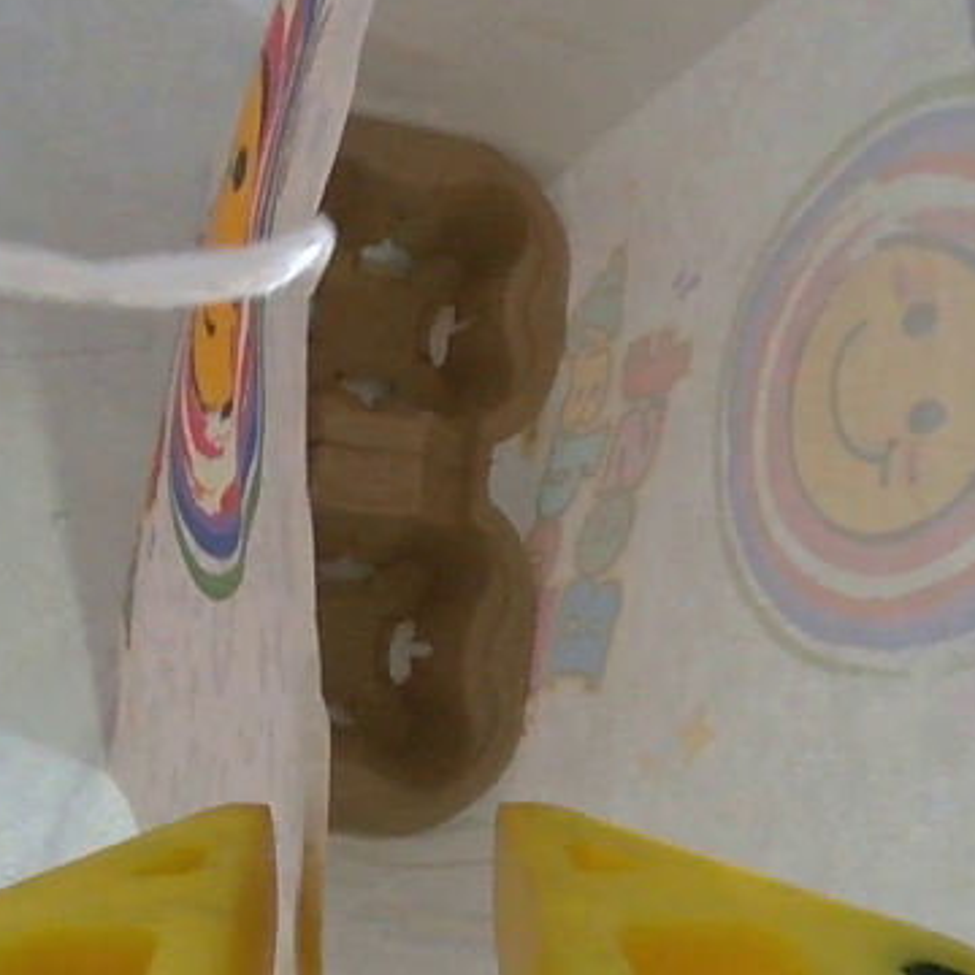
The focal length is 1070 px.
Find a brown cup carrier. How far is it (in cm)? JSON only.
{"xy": [440, 293], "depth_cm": 37.9}
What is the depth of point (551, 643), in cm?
31.3
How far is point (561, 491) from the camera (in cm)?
32.7
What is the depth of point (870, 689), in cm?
20.2
